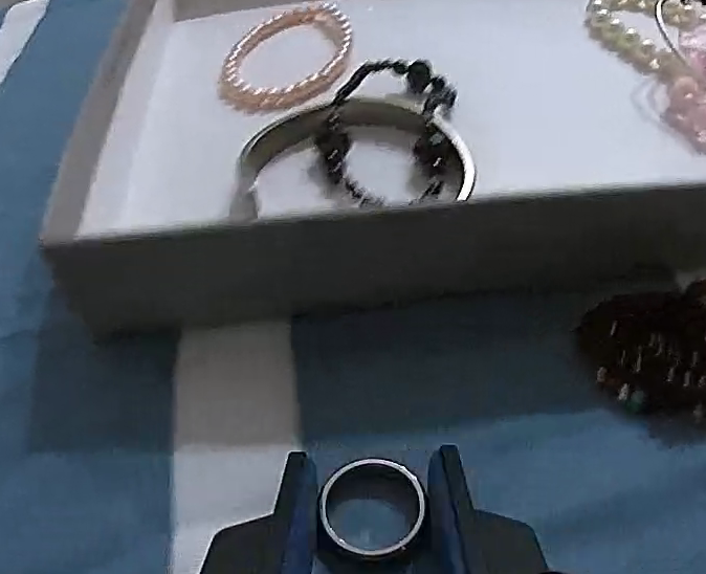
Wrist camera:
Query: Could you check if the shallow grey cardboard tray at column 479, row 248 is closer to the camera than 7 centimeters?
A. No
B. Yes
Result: A
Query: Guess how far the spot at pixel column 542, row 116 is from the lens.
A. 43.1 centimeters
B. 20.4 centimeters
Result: B
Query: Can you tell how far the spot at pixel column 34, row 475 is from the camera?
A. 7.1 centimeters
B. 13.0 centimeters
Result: B
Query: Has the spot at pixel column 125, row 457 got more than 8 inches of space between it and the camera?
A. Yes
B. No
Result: B
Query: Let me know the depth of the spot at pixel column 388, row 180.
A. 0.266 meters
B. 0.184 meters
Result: B
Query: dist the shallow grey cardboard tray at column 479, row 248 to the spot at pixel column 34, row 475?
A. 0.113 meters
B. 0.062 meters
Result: A
